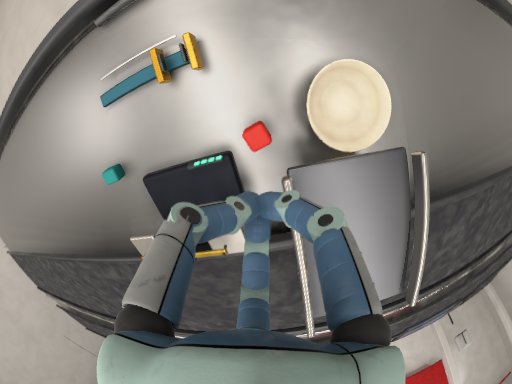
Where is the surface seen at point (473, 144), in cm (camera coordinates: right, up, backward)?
(56.7, 12.4, -27.2)

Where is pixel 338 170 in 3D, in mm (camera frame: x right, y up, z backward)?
(98, 26, -219)

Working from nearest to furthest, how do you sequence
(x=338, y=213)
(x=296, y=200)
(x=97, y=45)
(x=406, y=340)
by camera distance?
(x=338, y=213)
(x=296, y=200)
(x=97, y=45)
(x=406, y=340)

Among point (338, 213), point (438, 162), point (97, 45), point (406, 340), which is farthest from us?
point (406, 340)

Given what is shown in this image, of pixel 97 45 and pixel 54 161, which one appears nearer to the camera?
pixel 97 45

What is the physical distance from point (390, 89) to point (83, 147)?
616 millimetres

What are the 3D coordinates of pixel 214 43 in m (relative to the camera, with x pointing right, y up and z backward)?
(-0.061, 0.219, -0.228)

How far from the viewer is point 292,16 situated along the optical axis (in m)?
0.203

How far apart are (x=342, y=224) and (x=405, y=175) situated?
0.705 ft

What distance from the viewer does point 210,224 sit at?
3.43 inches

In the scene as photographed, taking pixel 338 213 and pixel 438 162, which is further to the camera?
pixel 438 162

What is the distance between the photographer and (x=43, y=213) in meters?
0.424

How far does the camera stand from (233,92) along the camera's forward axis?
269mm

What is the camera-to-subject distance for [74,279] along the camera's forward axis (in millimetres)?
562

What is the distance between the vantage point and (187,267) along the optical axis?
0.063m

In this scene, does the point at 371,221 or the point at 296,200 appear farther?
the point at 371,221

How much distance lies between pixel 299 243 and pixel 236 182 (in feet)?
0.519

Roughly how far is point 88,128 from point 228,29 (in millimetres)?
331

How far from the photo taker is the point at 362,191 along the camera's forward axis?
0.219 m

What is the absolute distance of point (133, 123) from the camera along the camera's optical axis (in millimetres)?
289

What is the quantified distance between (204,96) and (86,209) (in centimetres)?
45.0

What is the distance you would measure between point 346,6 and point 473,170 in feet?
1.791

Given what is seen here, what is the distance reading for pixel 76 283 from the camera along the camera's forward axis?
1.911ft
